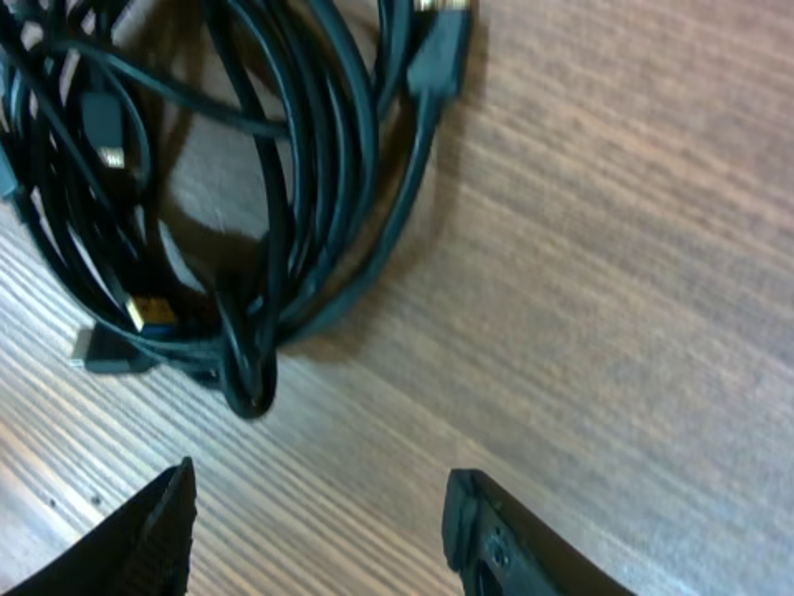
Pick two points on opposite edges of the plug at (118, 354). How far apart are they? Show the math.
True size ≈ 2.9 cm
Endpoints: (77, 341), (152, 366)
Size in the image = sqrt((152 - 77)^2 + (366 - 341)^2) = 79 px
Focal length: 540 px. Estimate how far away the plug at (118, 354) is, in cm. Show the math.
Distance = focal length * true size / size in the image = 540 * 2.9 / 79 = 19.8 cm
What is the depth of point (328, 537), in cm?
19.6
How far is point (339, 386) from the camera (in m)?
0.179
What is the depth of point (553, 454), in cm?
15.5
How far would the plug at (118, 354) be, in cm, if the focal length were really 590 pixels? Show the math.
Distance = focal length * true size / size in the image = 590 * 2.9 / 79 = 21.7 cm
